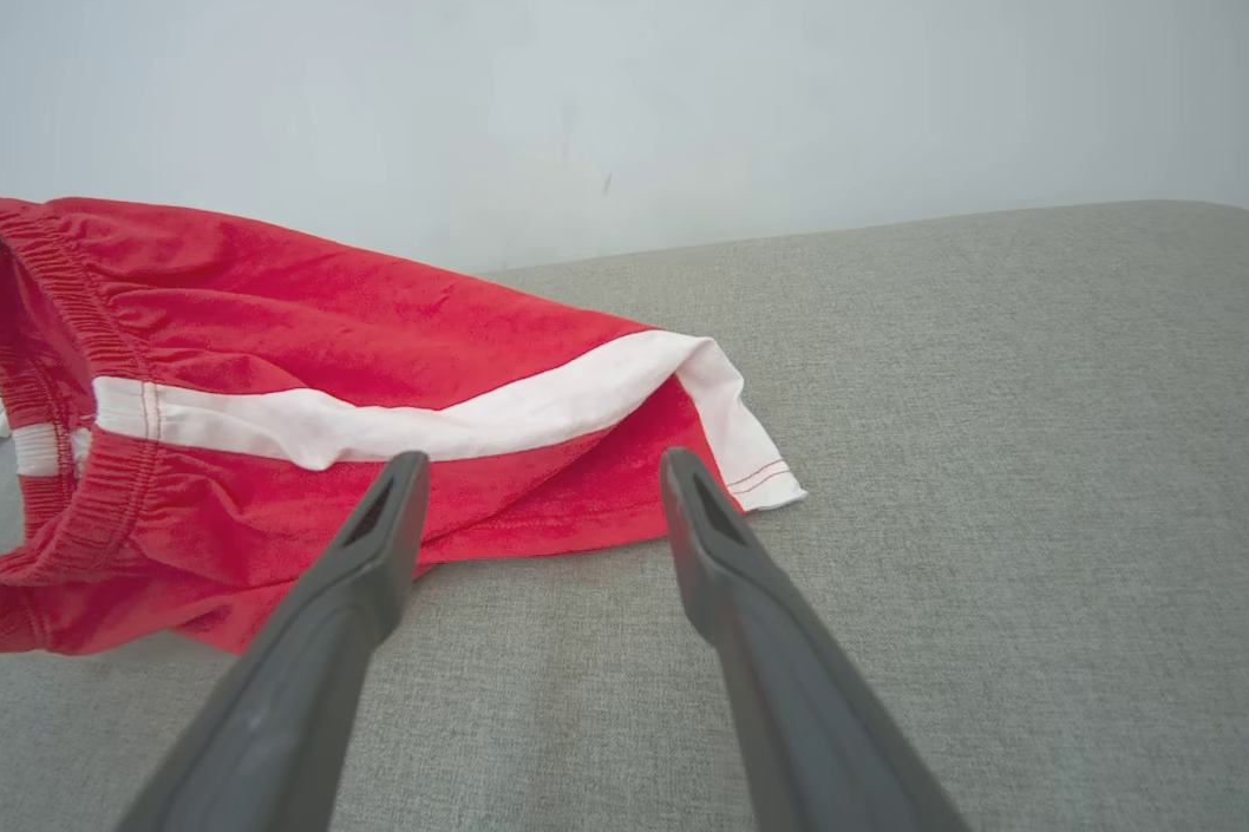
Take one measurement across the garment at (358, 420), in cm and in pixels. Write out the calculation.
Physical span ≈ 27.6 cm
Opposite edges: (13, 426), (750, 415)
Span in pixels = sqrt((750 - 13)^2 + (426 - 415)^2) = 737 px
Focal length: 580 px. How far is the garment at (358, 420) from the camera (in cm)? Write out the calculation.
Distance from the camera = focal length * physical span / span in pixels = 580 * 27.6 / 737 = 21.7 cm
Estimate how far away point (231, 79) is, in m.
0.522
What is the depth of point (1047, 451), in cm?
21.1
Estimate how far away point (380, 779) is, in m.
0.178
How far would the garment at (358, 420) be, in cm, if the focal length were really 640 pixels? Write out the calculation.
Distance from the camera = focal length * physical span / span in pixels = 640 * 27.6 / 737 = 24.0 cm
